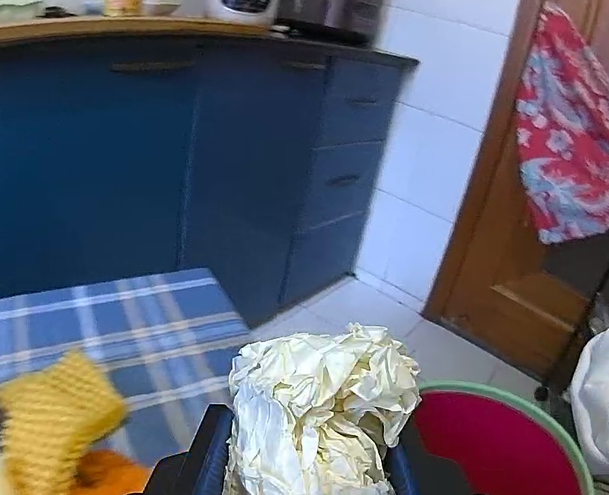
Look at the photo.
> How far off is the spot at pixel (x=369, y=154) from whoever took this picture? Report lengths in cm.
138.5 cm
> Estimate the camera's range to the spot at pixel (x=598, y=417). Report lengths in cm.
13.7 cm
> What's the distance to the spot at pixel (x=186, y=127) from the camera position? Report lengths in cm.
80.1 cm
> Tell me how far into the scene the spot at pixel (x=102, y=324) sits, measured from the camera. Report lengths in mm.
409 mm
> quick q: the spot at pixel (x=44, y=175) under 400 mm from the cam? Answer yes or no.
no
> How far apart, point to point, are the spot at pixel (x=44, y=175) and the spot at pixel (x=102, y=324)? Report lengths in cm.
33.9 cm
